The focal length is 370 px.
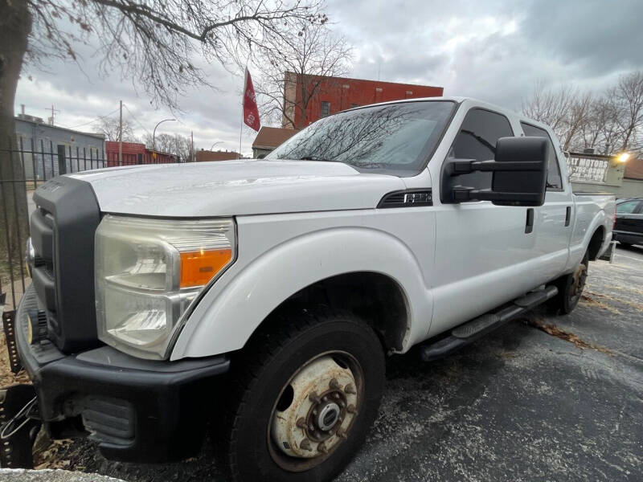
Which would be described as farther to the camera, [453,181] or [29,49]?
[29,49]

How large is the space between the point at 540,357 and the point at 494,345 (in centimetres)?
38

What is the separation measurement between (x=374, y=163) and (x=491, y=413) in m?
1.83

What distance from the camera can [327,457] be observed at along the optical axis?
5.67 ft

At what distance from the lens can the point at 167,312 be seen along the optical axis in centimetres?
118

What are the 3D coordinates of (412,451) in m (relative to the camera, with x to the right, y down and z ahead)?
(0.51, 1.18, 2.08)

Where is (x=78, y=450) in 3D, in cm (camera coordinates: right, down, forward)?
(-132, 113, 200)

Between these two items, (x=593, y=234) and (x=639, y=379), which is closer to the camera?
(x=639, y=379)

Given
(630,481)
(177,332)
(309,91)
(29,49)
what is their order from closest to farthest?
(177,332) < (630,481) < (29,49) < (309,91)

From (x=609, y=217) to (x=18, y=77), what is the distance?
9468 millimetres

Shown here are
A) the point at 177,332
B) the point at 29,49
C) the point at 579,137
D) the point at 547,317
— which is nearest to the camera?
the point at 177,332

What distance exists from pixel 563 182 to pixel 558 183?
0.49 feet

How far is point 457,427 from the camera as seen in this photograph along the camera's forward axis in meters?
2.29

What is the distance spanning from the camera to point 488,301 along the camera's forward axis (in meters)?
2.58

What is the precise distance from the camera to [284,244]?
140cm

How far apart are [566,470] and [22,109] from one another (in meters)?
45.3

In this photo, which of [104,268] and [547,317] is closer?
[104,268]

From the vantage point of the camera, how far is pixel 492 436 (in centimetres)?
222

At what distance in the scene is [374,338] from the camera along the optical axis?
1.81 meters

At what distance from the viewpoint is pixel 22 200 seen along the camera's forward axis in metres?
6.10

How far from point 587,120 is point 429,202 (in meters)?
42.0

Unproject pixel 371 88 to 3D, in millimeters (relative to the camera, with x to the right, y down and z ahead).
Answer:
(5588, -16944, 41156)

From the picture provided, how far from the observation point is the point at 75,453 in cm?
198
